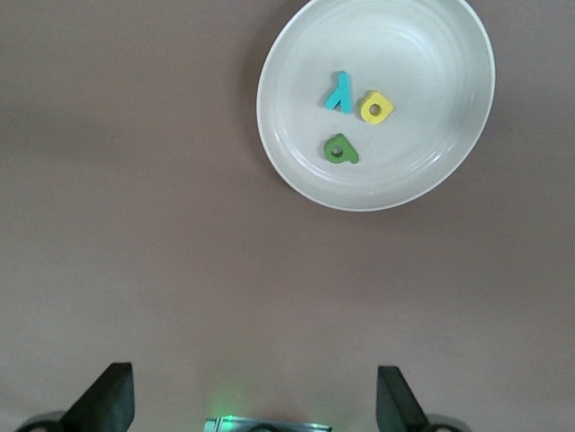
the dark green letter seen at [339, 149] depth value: 15.1 inches.
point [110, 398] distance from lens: 5.1 inches.
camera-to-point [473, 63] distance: 13.3 inches.
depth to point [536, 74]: 14.3 inches.
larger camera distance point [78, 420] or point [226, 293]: Point [226, 293].
